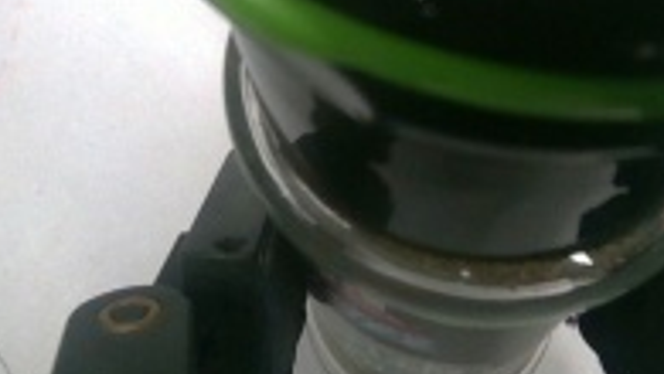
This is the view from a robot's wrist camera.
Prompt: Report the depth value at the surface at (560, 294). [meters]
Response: 0.059 m.

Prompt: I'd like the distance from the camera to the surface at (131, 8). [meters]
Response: 0.161 m.

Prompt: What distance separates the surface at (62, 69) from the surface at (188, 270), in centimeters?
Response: 9.7 cm.

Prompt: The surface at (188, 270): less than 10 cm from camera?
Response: Yes.

